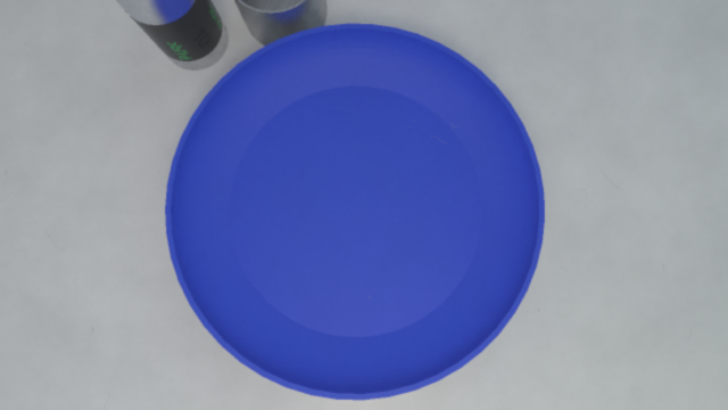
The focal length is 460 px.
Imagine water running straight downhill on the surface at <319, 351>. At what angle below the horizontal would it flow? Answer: 28 degrees.
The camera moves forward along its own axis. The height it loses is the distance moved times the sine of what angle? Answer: 82 degrees.
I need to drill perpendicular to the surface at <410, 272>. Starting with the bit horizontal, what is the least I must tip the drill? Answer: 90 degrees.
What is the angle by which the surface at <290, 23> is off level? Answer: 90 degrees.
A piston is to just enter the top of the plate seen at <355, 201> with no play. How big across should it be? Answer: 23 centimetres.
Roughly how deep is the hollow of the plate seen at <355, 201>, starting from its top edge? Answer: 3 centimetres.
